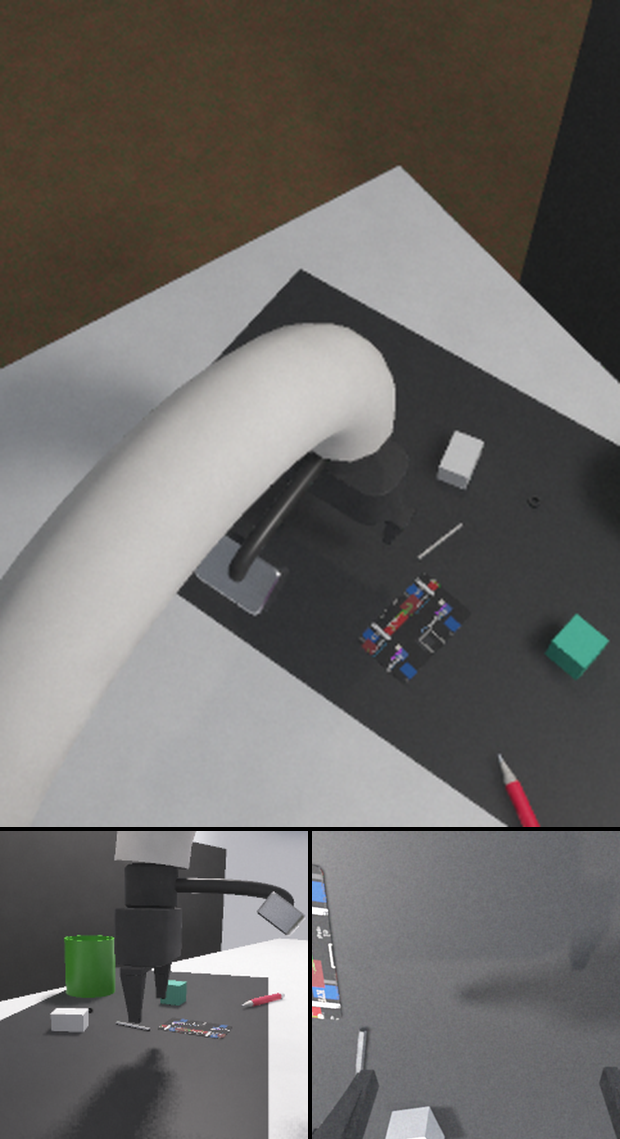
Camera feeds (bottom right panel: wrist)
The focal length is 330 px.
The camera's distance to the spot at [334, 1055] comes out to 213 millimeters.
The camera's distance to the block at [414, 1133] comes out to 228 millimeters.
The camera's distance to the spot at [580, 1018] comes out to 187 millimeters.
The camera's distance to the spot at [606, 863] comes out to 134 millimeters.
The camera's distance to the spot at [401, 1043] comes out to 205 millimeters.
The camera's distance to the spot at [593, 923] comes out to 151 millimeters.
